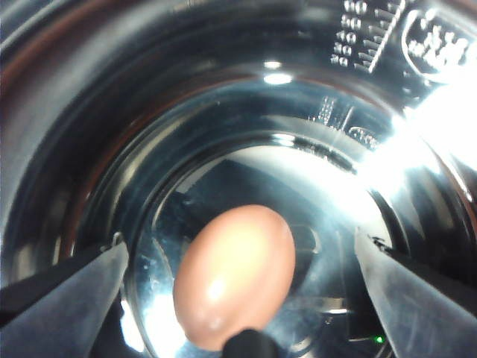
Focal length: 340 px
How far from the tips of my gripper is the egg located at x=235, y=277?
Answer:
2.0 centimetres.
